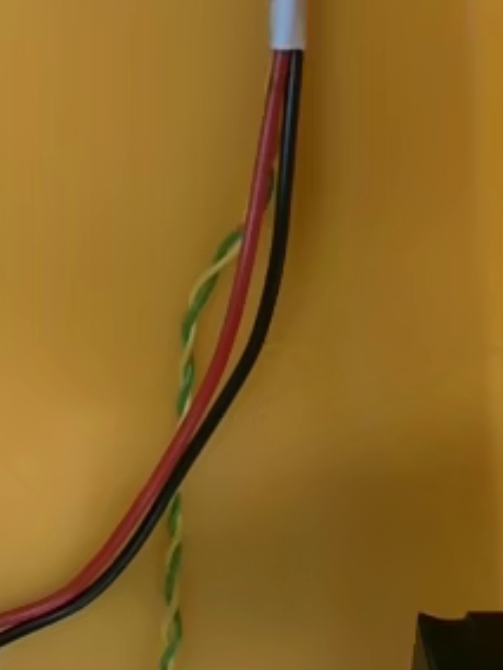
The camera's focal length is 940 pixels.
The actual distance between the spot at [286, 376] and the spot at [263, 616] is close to 4.0 centimetres.
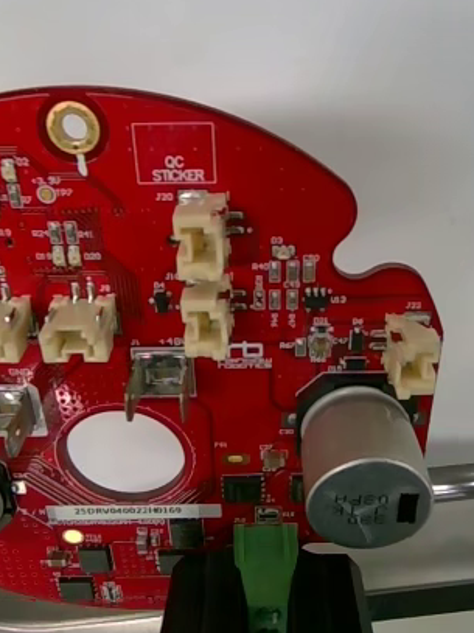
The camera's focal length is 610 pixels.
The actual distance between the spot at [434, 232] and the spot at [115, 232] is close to 8.2 centimetres.
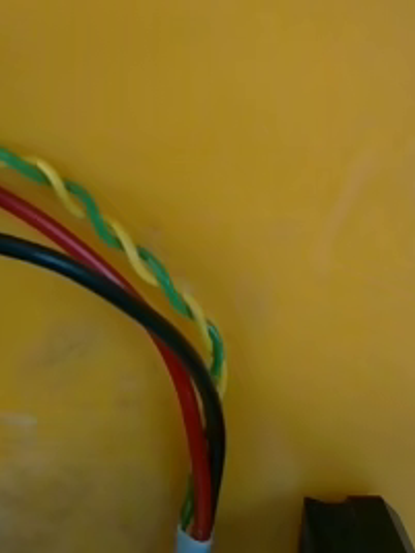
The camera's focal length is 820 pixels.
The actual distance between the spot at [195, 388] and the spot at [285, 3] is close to 4.5 centimetres.
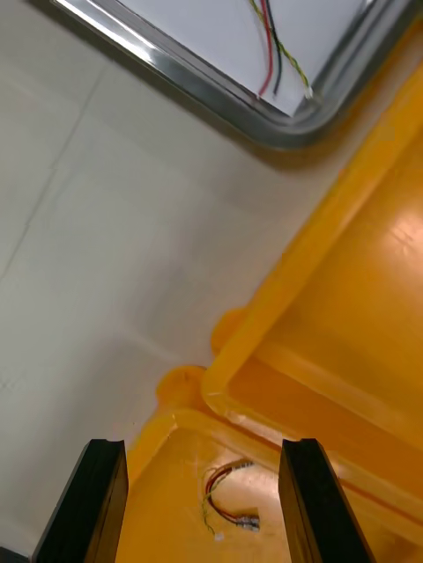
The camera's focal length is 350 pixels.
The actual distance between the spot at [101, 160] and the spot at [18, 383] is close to 19.4 centimetres.
